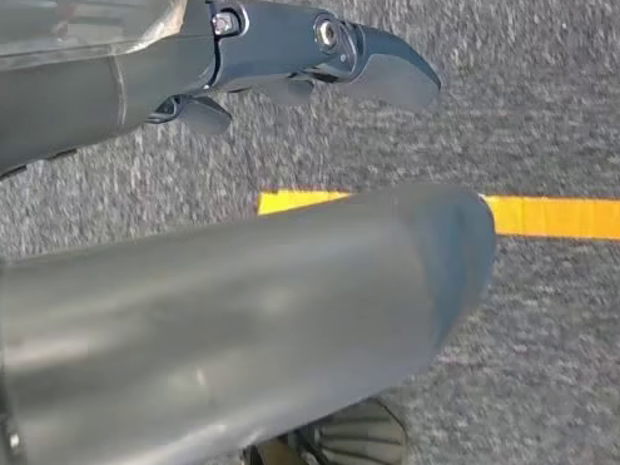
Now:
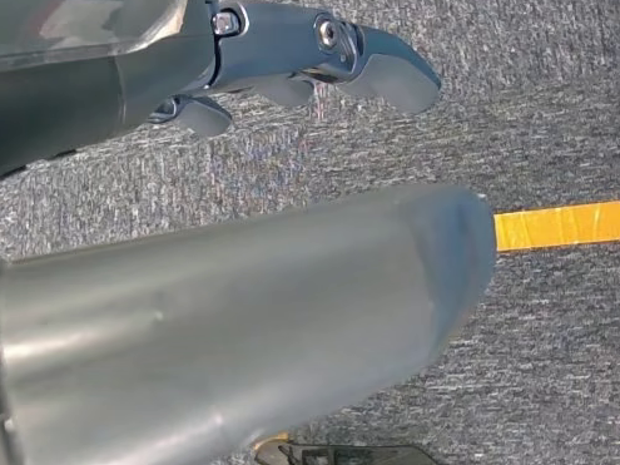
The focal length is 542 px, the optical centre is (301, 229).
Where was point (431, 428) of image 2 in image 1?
[420, 393]
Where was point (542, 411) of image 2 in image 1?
[528, 391]
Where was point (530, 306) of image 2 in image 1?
[534, 292]
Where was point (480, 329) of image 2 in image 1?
[482, 307]
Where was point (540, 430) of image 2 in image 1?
[523, 408]
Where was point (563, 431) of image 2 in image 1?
[544, 411]
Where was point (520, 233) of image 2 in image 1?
[537, 219]
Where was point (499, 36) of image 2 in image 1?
[552, 8]
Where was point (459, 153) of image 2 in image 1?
[490, 128]
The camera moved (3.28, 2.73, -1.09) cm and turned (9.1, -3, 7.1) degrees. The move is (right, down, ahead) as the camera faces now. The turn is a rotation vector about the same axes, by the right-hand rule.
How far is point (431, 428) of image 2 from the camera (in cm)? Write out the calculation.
Match in image 1: (420, 393)
Lens distortion: small
Corrected for the turn = (420, 393) rotated by (-9.1, 3, -7.1) degrees = (485, 476)
Shift in x = 485 - 431 = 54 px
Pixels from centre = 485 - 301 = 184 px
Depth = (focal length * move right - pixels from centre * move ahead) / shift = (542 * 3.28 - 184 * (-1.09)) / 54 = (1777.76 - (-200.56)) / 54 = 1978.32 / 54 = 36.6 cm
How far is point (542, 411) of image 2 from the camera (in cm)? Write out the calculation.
Match in image 1: (528, 391)
Lens distortion: small
Corrected for the turn = (528, 391) rotated by (-9.1, 3, -7.1) degrees = (603, 461)
Shift in x = 603 - 542 = 61 px
Pixels from centre = 603 - 301 = 302 px
Depth = (focal length * move right - pixels from centre * move ahead) / shift = (542 * 3.28 - 302 * (-1.09)) / 61 = (1777.76 - (-329.18)) / 61 = 2106.94 / 61 = 34.5 cm
